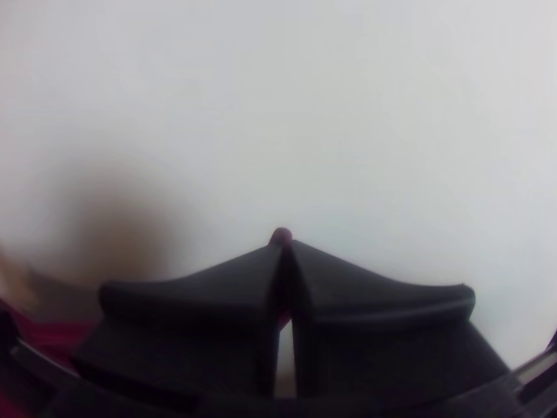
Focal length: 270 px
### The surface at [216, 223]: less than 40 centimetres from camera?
yes

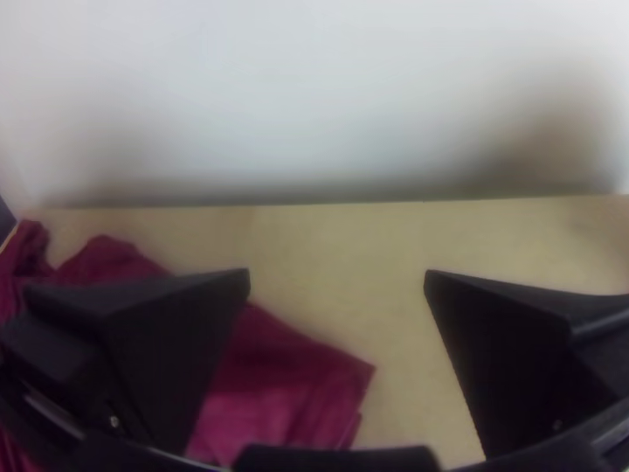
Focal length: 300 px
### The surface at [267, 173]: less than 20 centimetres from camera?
no

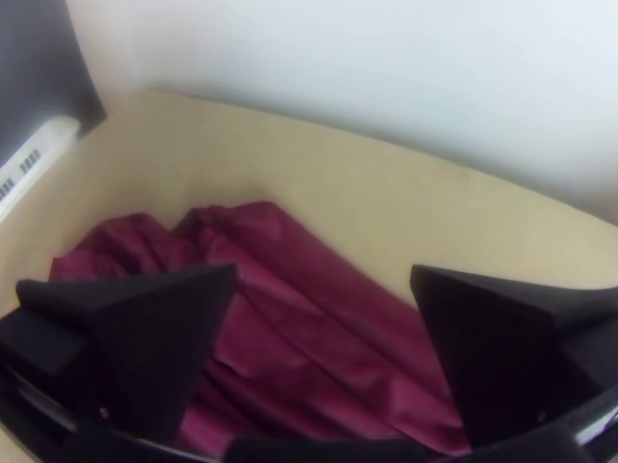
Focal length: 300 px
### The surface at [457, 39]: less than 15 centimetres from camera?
no

